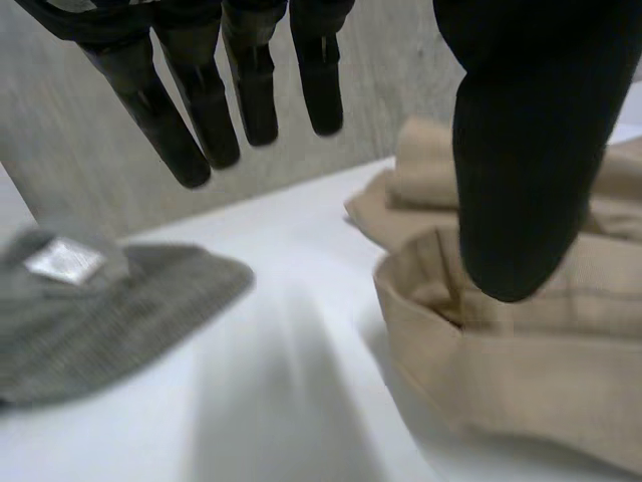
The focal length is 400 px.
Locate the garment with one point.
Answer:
(502,351)

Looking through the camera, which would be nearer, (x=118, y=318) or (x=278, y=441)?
(x=278, y=441)

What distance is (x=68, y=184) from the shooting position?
0.612m

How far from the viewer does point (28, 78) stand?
550 mm

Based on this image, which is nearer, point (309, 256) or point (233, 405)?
point (233, 405)

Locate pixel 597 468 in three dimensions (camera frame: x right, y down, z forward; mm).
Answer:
(117, 96, 167)

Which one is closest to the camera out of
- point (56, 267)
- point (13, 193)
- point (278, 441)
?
point (278, 441)

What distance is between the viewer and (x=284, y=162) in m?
0.672

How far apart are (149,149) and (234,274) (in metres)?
0.358

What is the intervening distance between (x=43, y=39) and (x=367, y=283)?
56.4cm

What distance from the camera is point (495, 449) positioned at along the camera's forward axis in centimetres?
18.3

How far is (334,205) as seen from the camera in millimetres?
532

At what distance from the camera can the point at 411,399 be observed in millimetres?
217

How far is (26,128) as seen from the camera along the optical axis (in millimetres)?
572

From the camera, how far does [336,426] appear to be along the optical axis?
0.211 m

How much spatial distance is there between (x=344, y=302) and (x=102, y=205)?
19.91 inches

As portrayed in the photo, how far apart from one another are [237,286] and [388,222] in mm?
167

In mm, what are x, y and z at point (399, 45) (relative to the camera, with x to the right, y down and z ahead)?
(127, -325, 641)
